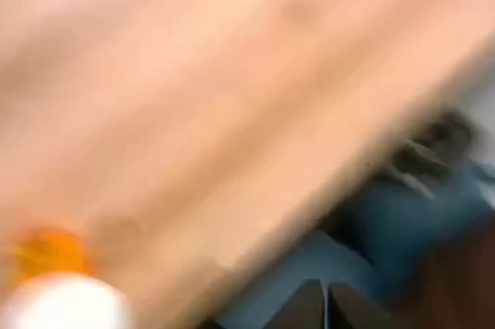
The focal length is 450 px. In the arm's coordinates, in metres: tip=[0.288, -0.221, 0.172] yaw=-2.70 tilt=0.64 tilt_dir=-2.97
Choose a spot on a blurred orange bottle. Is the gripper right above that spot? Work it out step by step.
Blurred orange bottle: at (62, 314)
Going straight down, the gripper lands at: (118, 132)
Error right in the image ~ -0.052 m
Error up in the image ~ -0.053 m
Image right, in the arm's axes = (cos(yaw), sin(yaw)) = (cos(-2.70), sin(-2.70)) = (-0.904, -0.427)
Image up, in the arm's axes = (-sin(yaw), cos(yaw)) = (0.427, -0.904)
Move = error right * image right + error up * image up = -0.052 * (-0.904, -0.427) + (-0.053) * (0.427, -0.904) = (0.024, 0.070) m
New position = tip + move = (0.288, -0.221) + (0.024, 0.070) = (0.312, -0.151) m
Length of the move = sqrt(0.024**2 + 0.070**2) = 0.074 m
Lined up (within 0.02 m)? 0.074 >= 0.02, so no
